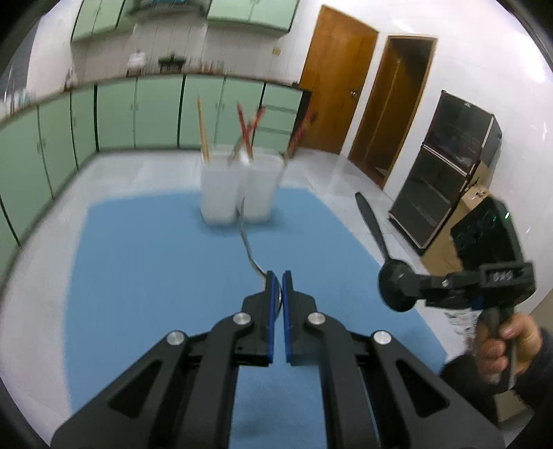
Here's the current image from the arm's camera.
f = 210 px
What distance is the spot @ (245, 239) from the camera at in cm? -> 37.4
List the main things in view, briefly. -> Blue surface, white holders with utensils, cupboards, dark cabinet, brown door, black gripper, hand
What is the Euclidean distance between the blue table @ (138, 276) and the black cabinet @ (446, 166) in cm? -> 176.4
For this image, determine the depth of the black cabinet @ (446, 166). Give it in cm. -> 114.8
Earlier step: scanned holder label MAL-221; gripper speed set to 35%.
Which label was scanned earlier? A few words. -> Holder label MAL-221
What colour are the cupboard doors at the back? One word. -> Green
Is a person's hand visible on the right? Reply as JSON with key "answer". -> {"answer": "yes"}
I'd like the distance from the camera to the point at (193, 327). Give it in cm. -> 23.5
